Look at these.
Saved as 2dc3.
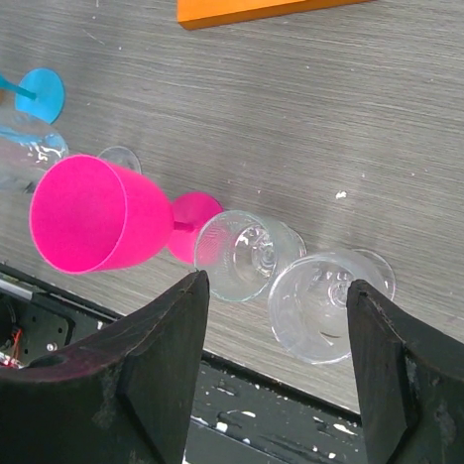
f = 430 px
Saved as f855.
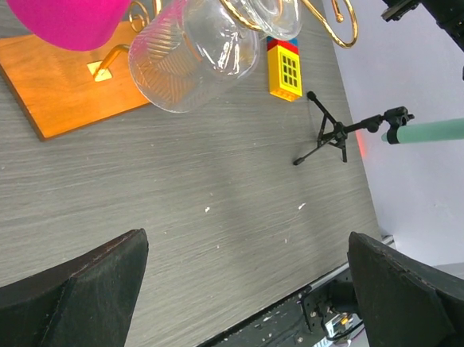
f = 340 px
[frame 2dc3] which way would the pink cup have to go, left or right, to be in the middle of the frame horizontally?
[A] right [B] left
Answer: A
